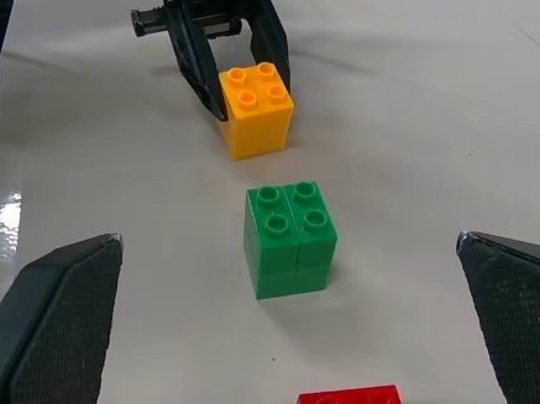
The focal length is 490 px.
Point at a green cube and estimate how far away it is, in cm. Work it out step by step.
Pixel: (318, 236)
Opposite edges: (306, 182), (318, 265)
Size in pixels = sqrt((318 - 306)^2 + (265 - 182)^2) = 84 px
Real size ≈ 3.4 cm
Depth = focal length * real size / size in pixels = 490 * 3.4 / 84 = 19.8 cm
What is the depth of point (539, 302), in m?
0.076
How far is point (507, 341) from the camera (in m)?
0.086
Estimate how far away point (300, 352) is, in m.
0.197
